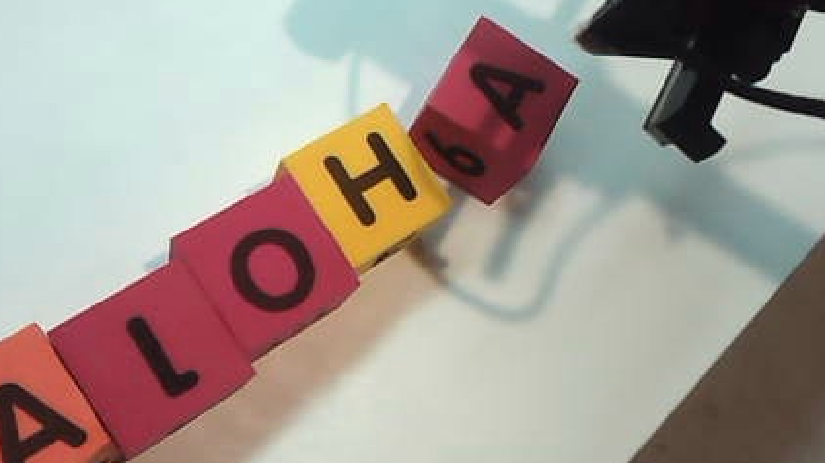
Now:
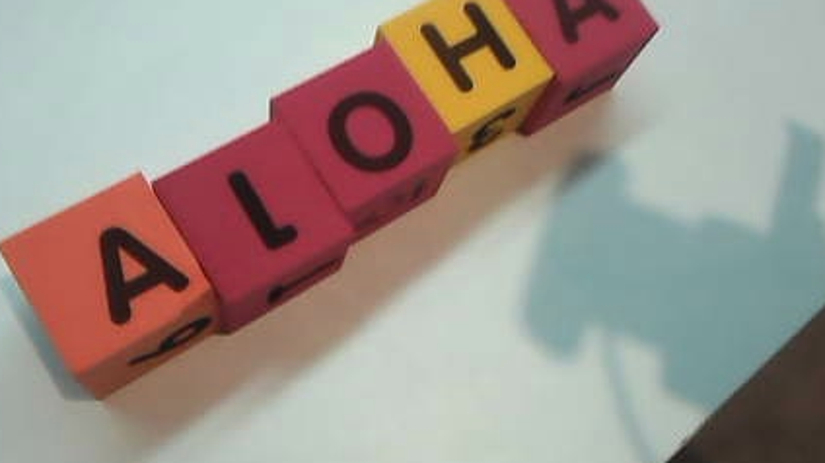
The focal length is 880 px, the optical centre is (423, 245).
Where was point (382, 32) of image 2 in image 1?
[285, 164]
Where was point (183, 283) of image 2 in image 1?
[81, 437]
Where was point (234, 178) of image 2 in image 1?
[133, 324]
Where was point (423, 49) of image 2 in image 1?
[326, 182]
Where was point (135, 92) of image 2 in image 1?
[27, 204]
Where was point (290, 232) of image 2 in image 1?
[192, 377]
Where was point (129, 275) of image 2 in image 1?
[24, 432]
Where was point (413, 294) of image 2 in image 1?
[315, 406]
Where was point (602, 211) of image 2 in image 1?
[499, 312]
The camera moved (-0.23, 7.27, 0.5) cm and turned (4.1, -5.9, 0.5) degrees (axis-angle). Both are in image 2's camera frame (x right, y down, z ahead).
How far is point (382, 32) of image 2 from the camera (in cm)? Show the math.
In image 1: (285, 164)
Lens distortion: small
Corrected for the turn = (285, 164) rotated by (-4.1, 5.9, -0.5) degrees = (377, 229)
Parallax in y = 229 - 32 = 197 px
Pixels from centre = 229 - 245 = -16 px
Depth = (focal length · move down - pixels from centre · move ahead) / parallax = (880 · 7.27 - (-16) · 0.5) / 197 = (6397.6 - (-8)) / 197 = 6405.6 / 197 = 32.5 cm
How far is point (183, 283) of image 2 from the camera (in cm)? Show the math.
In image 1: (81, 437)
Lens distortion: small
Corrected for the turn = (81, 437) rotated by (-4.1, 5.9, -0.5) degrees = (178, 499)
Parallax in y = 499 - 283 = 216 px
Pixels from centre = 499 - 245 = 254 px
Depth = (focal length · move down - pixels from centre · move ahead) / parallax = (880 · 7.27 - 254 · 0.5) / 216 = (6397.6 - 127) / 216 = 6270.6 / 216 = 29.0 cm
